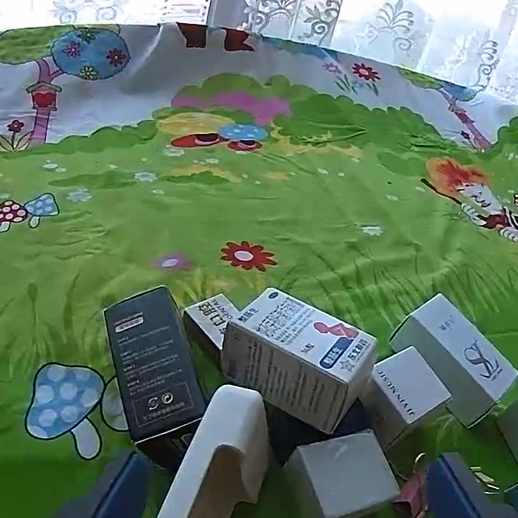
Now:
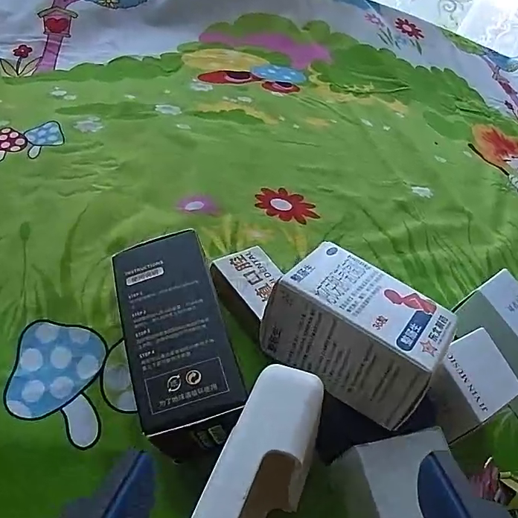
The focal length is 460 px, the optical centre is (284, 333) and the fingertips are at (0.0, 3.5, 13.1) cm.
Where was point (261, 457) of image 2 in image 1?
[212, 452]
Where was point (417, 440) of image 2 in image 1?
[352, 441]
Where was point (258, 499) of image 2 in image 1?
[219, 489]
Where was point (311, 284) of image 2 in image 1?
[254, 323]
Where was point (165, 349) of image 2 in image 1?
[146, 379]
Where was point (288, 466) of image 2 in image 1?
[235, 461]
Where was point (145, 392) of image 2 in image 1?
[132, 411]
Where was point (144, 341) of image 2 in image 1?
[130, 373]
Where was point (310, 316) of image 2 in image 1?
[254, 348]
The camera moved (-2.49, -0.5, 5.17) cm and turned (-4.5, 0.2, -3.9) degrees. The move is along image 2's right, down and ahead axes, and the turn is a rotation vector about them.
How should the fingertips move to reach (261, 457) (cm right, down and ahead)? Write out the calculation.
Same point in image 1: (212, 452)
Lens distortion: small
Corrected for the turn = (212, 452) rotated by (4.5, -0.2, 3.9) degrees = (205, 409)
Parallax in x = 205 - 261 = -56 px
Pixels from centre = 205 - 284 = -79 px
Depth = (focal length × move right - pixels from centre × move ahead) / parallax = (460 × (-2.49) - (-79) × 5.17) / (-56) = (-1145.4 - (-408.43)) / (-56) = -736.97 / (-56) = 13.2 cm
Right of the camera = (x - centre x) × depth / focal length = (261 - 284) × 13.2 / 460 = -0.7 cm
Down from the camera = (y - centre y) × depth / focal length = (457 - 333) × 13.2 / 460 = 3.6 cm
From the fingertips = (right, down, depth) - fingertips = (-0.7, 3.6, 13.2) - (0.0, 3.5, 13.1) = (-0.7, 0.1, 0.1) cm
Is that point where the fingertips would close? yes
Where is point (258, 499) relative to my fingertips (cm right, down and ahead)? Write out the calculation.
Same point in image 1: (219, 489)
Lens distortion: small
Corrected for the turn = (219, 489) rotated by (4.5, -0.2, 3.9) degrees = (210, 445)
Parallax in y = 445 - 499 = -54 px
Pixels from centre = 445 - 333 = 112 px
Depth = (focal length × move down - pixels from centre × move ahead) / parallax = (460 × (-0.5) - 112 × 5.17) / (-54) = (-230 - 579.04) / (-54) = -809.04 / (-54) = 15.0 cm
Right of the camera ≈ -0.9 cm
Down from the camera ≈ 5.7 cm
From the fingertips = (right, down, depth) - fingertips = (-0.9, 5.7, 15.0) - (0.0, 3.5, 13.1) = (-0.9, 2.2, 1.9) cm
Is that point where the fingertips would close? no
